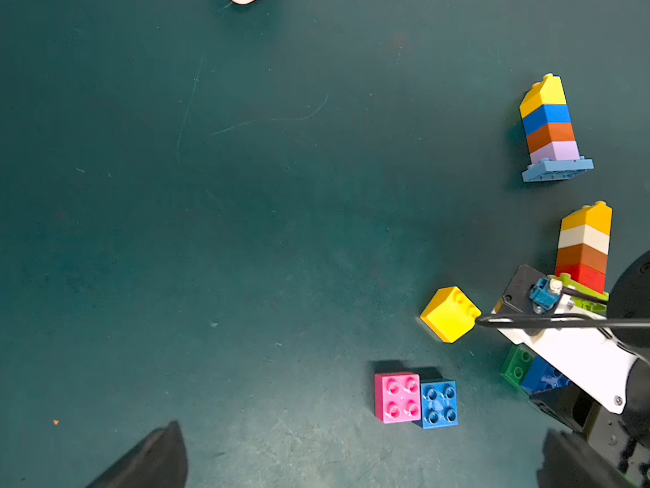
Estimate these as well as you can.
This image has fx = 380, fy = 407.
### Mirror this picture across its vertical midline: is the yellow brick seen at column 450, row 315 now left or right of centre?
Left

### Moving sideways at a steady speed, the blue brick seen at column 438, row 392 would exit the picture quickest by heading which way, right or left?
Right

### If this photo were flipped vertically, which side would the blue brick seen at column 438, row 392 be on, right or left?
Right

